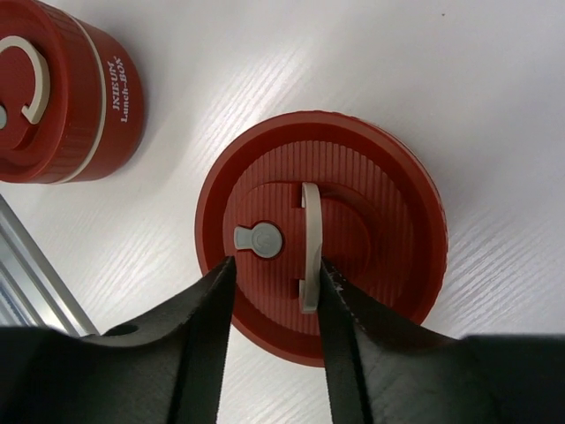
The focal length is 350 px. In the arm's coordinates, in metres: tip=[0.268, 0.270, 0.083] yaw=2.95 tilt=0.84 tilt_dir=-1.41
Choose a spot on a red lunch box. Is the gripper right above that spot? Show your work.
Red lunch box: pixel (388, 203)
Spot straight below the gripper: (281, 257)
Gap right in the picture ≈ 0.046 m
Gap up in the picture ≈ 0.026 m
Picture right, in the arm's axes = (cos(yaw), sin(yaw)) = (cos(2.95), sin(2.95)) = (-0.982, 0.190)
Picture up, in the arm's axes = (-sin(yaw), cos(yaw)) = (-0.190, -0.982)
Move = gap right × picture right + gap up × picture up = 0.046 × (-0.982, 0.190) + 0.026 × (-0.190, -0.982) = (-0.050, -0.017) m
Target = tip + move = (0.268, 0.270) + (-0.050, -0.017) = (0.218, 0.253) m
Distance to move = √((-0.050)² + (-0.017)²) = 0.053 m
Lined up (within 0.02 m)? 0.053 ≥ 0.02, so no
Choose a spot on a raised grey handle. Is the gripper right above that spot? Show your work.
Raised grey handle: pixel (309, 238)
Spot straight below the gripper: (281, 257)
Gap right in the picture ≈ 0.018 m
Gap up in the picture ≈ 0.013 m
Picture right, in the arm's axes = (cos(yaw), sin(yaw)) = (cos(2.95), sin(2.95)) = (-0.982, 0.190)
Picture up, in the arm's axes = (-sin(yaw), cos(yaw)) = (-0.190, -0.982)
Move = gap right × picture right + gap up × picture up = 0.018 × (-0.982, 0.190) + 0.013 × (-0.190, -0.982) = (-0.020, -0.009) m
Target = tip + move = (0.268, 0.270) + (-0.020, -0.009) = (0.248, 0.261) m
Distance to move = √((-0.020)² + (-0.009)²) = 0.022 m
Lined up (within 0.02 m)? 0.022 ≥ 0.02, so no
